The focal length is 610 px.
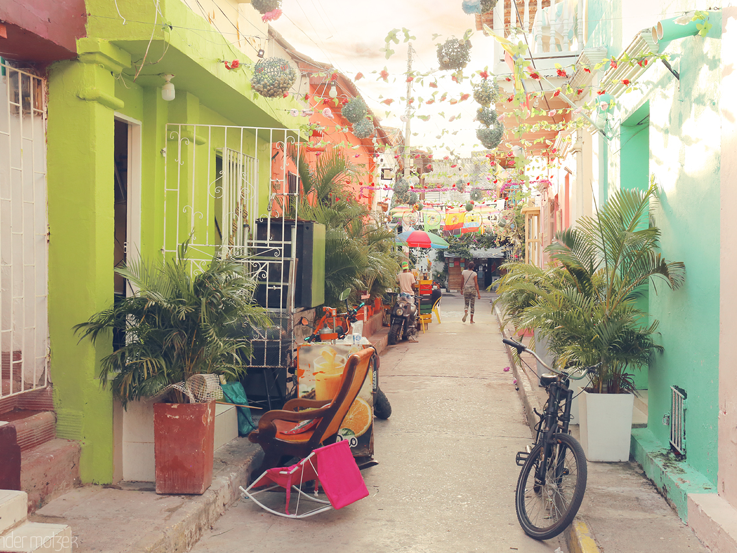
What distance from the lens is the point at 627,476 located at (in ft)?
15.5

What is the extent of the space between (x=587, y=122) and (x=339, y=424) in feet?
16.3

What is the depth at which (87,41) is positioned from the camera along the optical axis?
429 cm

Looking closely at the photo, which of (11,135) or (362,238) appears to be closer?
(11,135)

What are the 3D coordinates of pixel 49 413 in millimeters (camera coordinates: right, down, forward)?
(-2220, 957, 4280)

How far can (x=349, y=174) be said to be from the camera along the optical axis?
10064mm

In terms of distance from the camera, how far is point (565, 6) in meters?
9.50

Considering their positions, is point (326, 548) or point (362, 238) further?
point (362, 238)

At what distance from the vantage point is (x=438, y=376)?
9.82 metres

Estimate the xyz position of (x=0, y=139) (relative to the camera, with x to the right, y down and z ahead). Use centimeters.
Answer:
(-249, -92, 416)

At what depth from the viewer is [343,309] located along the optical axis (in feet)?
27.3

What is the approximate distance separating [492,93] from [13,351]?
501 centimetres

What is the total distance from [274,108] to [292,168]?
282 centimetres

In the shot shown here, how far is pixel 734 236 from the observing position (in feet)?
11.7

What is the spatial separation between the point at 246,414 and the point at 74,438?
1.73 metres

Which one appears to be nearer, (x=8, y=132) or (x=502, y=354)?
(x=8, y=132)

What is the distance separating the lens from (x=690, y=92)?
173 inches

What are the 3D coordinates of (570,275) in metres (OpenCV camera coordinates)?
(1.90, -0.01, 5.77)

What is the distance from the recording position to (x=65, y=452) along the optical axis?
4147 mm

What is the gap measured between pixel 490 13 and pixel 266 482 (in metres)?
8.61

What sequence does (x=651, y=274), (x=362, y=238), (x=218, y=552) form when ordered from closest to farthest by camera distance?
(x=218, y=552) < (x=651, y=274) < (x=362, y=238)

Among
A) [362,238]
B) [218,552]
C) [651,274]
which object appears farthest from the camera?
[362,238]

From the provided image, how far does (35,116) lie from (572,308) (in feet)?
14.5
